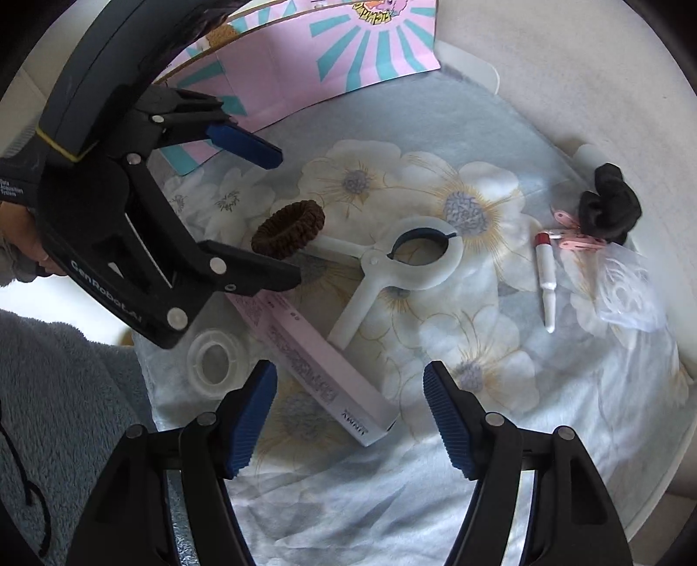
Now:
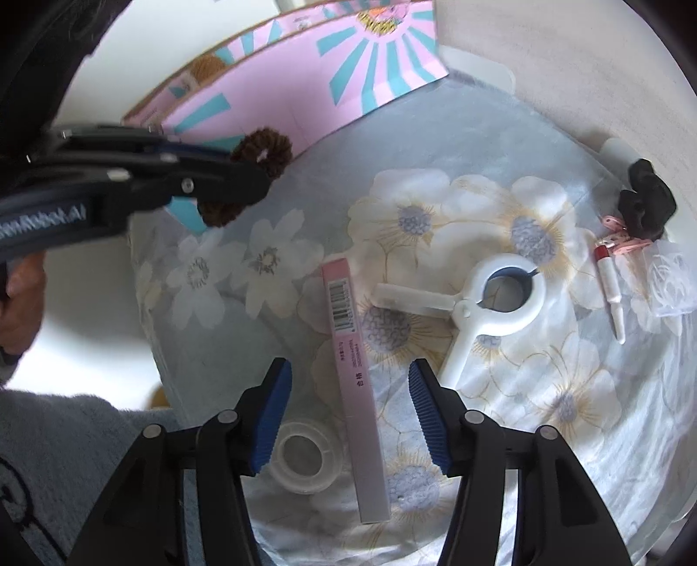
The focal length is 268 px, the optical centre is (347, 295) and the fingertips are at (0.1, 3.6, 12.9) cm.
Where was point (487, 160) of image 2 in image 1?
[444, 142]
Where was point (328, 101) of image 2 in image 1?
[314, 77]
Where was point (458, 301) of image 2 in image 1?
[368, 250]
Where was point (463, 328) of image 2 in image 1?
[369, 274]
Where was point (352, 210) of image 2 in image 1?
[306, 167]
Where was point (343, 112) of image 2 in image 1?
[327, 88]
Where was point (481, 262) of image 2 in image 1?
[401, 220]
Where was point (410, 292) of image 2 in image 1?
[329, 239]
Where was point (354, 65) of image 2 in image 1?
[343, 48]
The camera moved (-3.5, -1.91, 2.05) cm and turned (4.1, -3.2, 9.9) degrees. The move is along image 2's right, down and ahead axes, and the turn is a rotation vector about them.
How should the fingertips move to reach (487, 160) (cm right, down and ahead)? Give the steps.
Match in image 1: (444, 142)
Lens distortion: too large to triangulate
Estimated depth: about 15.0 cm
Right of the camera: about 9.7 cm
Down from the camera: about -9.3 cm
Offset = (right, down, depth) - fingertips = (9.7, -9.3, 15.0) - (0.1, 3.6, 12.9) = (9.6, -12.9, 2.1) cm
If I closed now, would that point be between the fingertips? no
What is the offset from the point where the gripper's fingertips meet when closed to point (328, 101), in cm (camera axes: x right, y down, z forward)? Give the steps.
Match in image 1: (314, 77)
Lens distortion: too large to triangulate
Estimated depth: about 16.7 cm
Right of the camera: about -1.4 cm
Down from the camera: about -15.0 cm
Offset = (right, down, depth) - fingertips = (-1.4, -15.0, 16.7) - (0.1, 3.6, 12.9) = (-1.5, -18.6, 3.8) cm
If I closed now, would that point be between the fingertips? no
